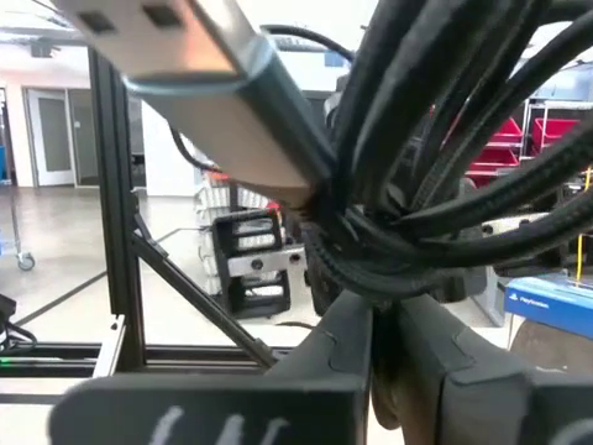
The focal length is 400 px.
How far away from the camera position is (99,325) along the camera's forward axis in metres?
2.67

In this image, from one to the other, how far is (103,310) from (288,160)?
10.504 ft

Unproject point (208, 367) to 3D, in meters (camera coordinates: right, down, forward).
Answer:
(-0.139, 0.232, 0.645)

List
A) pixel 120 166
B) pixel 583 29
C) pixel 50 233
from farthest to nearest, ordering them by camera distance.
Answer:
pixel 50 233 > pixel 120 166 > pixel 583 29

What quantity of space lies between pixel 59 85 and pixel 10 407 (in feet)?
17.43

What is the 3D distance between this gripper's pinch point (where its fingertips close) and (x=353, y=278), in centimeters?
2.9

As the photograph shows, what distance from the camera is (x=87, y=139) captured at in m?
5.34

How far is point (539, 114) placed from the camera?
14.037 feet

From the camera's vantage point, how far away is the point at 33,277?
3.54 metres

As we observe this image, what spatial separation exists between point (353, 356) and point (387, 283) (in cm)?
2.2

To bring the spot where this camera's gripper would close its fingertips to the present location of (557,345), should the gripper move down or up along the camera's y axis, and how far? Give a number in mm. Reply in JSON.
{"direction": "down", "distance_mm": 145}

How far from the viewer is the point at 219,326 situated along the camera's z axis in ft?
2.04

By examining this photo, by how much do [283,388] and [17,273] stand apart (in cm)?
431.0

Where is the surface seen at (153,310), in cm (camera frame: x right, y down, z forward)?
(-91.6, 57.3, 264.9)

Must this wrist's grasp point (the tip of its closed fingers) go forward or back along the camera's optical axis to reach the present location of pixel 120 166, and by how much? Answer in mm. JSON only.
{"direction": "forward", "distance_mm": 481}

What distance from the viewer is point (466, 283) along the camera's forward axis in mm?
195

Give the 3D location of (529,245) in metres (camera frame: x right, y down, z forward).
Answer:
(0.040, 0.004, 0.065)

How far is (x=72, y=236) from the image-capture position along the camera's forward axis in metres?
4.60

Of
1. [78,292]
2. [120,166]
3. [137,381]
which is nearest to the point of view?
[137,381]

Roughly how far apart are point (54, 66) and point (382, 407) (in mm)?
5875

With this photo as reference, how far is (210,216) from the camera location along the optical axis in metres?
2.66

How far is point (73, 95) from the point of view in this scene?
5.18 metres

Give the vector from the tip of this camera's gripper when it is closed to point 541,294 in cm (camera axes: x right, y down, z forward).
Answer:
(30.2, 7.6, 38.4)

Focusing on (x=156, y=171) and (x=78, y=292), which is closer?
(x=78, y=292)

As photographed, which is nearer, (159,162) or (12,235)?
(12,235)

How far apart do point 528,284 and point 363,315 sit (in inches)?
21.38

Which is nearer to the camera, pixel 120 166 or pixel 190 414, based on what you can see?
pixel 190 414
